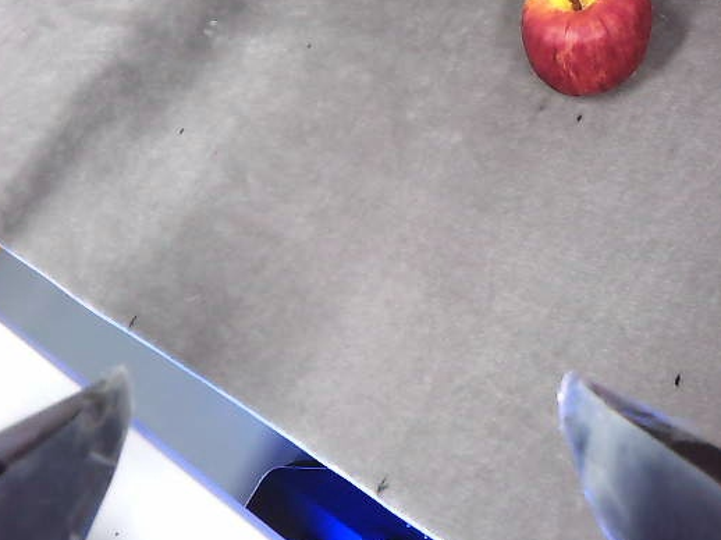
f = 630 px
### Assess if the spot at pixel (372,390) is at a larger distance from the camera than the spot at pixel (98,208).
no

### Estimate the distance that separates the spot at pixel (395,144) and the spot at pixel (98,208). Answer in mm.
251 mm

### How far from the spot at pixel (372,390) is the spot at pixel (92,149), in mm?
334 mm

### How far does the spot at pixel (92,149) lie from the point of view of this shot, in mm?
532 mm

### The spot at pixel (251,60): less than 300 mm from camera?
no

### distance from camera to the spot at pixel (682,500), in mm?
96 mm

